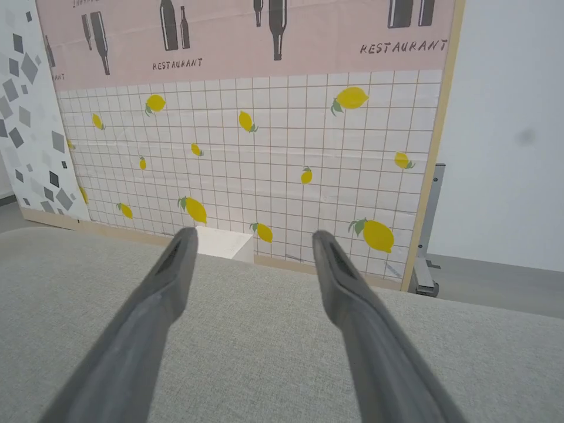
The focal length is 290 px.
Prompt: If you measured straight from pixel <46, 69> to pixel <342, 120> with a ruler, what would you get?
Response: 42.2 in

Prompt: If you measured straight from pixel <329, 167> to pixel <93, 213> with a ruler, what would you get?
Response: 40.0 in

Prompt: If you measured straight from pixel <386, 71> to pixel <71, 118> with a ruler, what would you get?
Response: 42.2 in

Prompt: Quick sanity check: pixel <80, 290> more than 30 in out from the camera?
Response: no

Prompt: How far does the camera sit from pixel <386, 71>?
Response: 26.6 in

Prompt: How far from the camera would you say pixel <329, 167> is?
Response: 31.1 in

